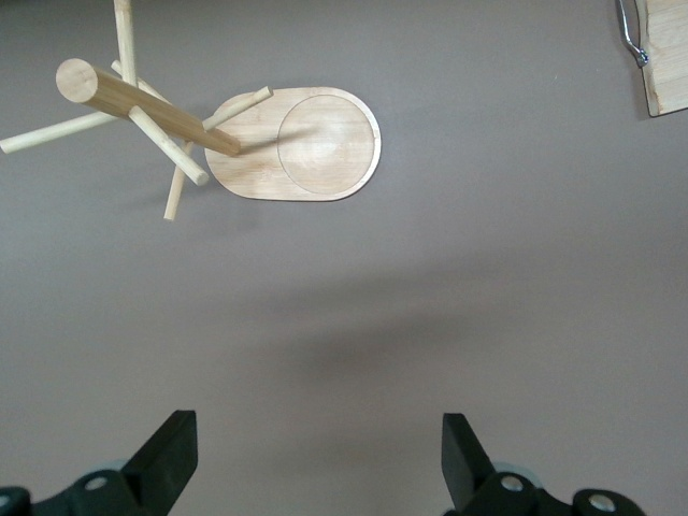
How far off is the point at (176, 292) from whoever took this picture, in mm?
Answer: approximately 552 mm
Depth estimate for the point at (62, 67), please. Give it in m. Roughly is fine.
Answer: approximately 0.23 m
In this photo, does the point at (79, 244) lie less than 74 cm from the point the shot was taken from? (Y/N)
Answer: Y
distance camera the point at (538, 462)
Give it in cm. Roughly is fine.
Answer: approximately 57 cm
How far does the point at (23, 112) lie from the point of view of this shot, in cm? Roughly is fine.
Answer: approximately 52 cm
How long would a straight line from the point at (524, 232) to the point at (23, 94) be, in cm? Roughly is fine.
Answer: approximately 65 cm
